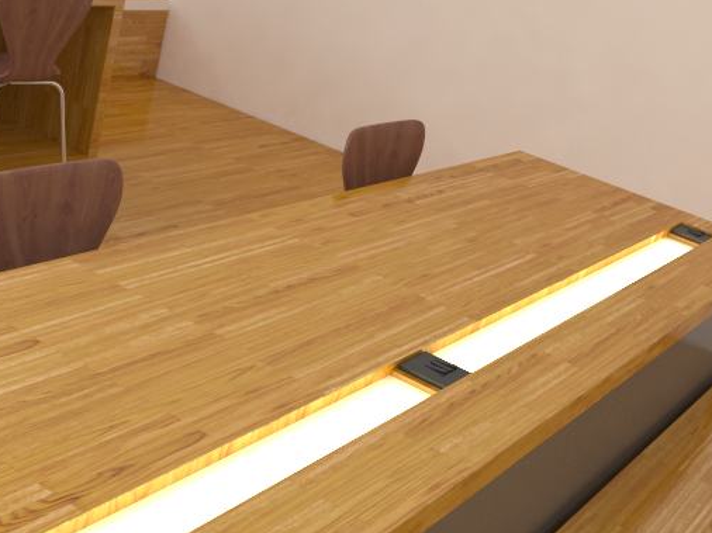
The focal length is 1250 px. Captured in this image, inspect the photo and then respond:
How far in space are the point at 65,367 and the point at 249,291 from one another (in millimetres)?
467

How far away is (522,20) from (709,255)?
7.22ft

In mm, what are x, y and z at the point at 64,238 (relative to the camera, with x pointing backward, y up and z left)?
(-2169, 49, 511)

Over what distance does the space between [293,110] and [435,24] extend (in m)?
0.80

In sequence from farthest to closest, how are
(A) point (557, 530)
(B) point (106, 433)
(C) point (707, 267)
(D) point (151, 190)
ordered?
1. (D) point (151, 190)
2. (C) point (707, 267)
3. (A) point (557, 530)
4. (B) point (106, 433)

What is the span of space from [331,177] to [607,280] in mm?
2493

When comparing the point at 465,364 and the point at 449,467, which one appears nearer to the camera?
the point at 449,467

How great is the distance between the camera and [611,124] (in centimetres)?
484

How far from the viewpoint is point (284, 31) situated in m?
5.51

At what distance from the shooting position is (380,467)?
1.59 metres

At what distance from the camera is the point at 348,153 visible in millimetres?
2861

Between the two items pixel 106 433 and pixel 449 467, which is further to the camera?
pixel 449 467

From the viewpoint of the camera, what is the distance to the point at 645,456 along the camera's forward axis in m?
2.58

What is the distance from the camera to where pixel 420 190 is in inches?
113

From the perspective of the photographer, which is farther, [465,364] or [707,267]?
[707,267]

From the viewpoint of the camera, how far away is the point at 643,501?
239 centimetres

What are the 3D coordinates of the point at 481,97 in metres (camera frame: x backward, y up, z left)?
(-5.09, 0.69, -0.51)

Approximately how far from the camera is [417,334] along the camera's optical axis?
80.6 inches

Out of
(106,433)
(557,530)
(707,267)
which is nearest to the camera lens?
(106,433)

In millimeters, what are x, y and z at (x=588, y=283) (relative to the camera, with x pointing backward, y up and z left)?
(-2605, -35, -483)

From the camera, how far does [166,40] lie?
5857 millimetres

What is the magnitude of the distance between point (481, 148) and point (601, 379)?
124 inches

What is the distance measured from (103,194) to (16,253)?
0.21 meters
